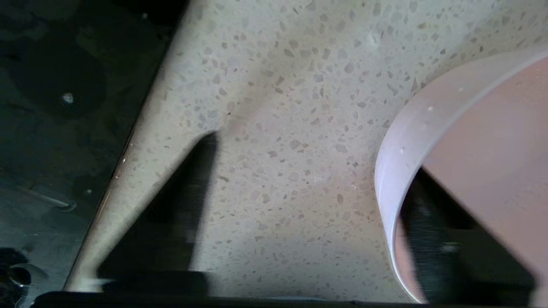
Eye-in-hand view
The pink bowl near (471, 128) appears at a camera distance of 14cm.
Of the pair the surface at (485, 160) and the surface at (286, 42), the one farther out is the surface at (485, 160).
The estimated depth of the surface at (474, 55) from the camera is 13cm.
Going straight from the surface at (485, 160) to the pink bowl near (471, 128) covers 2cm.
